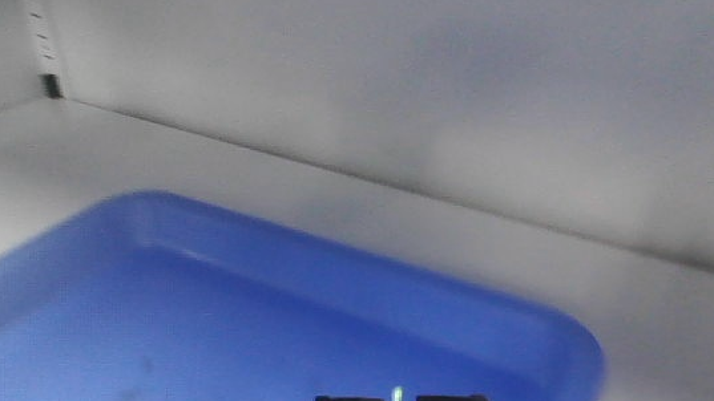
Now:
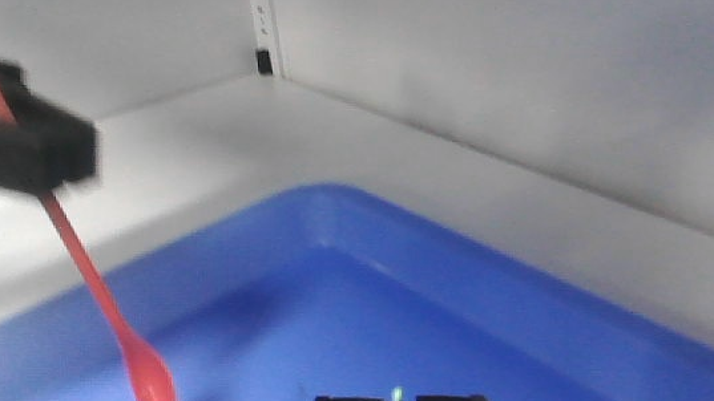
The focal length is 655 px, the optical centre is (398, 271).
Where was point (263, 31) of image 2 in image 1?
[48, 56]
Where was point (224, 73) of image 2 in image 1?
[10, 99]
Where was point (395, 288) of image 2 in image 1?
[216, 272]
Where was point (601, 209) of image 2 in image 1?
[377, 192]
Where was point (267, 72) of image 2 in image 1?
[57, 95]
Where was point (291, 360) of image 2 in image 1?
[134, 340]
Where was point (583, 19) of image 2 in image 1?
[341, 42]
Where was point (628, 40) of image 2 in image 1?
[377, 58]
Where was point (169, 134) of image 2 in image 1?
out of view
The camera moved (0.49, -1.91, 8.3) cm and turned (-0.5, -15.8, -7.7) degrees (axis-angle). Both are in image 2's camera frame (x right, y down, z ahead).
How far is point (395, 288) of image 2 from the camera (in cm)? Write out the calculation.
Match in image 1: (216, 272)
Lens distortion: small
Without the rotation = (216, 272) rotated by (0.5, 15.8, 7.7) degrees = (402, 255)
Disparity in y = 255 - 288 = -33 px
Pixels from centre = 255 - 271 = -16 px
Depth = (focal length * move down - pixels from centre * move ahead) / disparity = (655 * (-1.91) - (-16) * 8.3) / (-33) = (-1251.05 - (-132.8)) / (-33) = -1118.25 / (-33) = 33.9 cm
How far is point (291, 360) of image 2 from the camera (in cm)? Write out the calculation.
Match in image 1: (134, 340)
Lens distortion: small
Without the rotation = (134, 340) rotated by (0.5, 15.8, 7.7) degrees = (321, 308)
Disparity in y = 308 - 360 = -52 px
Pixels from centre = 308 - 271 = 37 px
Depth = (focal length * move down - pixels from centre * move ahead) / disparity = (655 * (-1.91) - 37 * 8.3) / (-52) = (-1251.05 - 307.1) / (-52) = -1558.15 / (-52) = 30.0 cm
